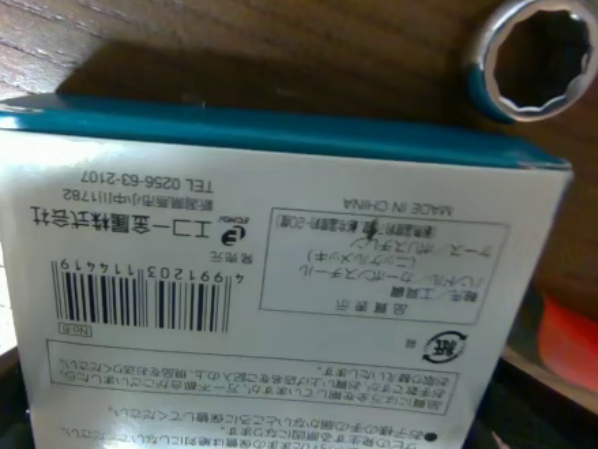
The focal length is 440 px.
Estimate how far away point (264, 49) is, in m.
0.071
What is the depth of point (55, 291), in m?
0.064
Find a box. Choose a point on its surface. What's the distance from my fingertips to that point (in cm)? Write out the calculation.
Where the fingertips would meet: at (236, 364), depth ≈ 9.5 cm
Box: at (270, 262), depth ≈ 6.1 cm
Ahead = object depth - fingertip depth = 6.1 - 9.5 = -3.4 cm
Right of the fingertips ≈ 0.5 cm
Down from the fingertips ≈ -2.6 cm
Total distance = sqrt(ahead^2 + right^2 + down^2) = sqrt((-3.4)^2 + 0.5^2 + (-2.6)^2) = 4.3 cm
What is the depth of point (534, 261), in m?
0.060
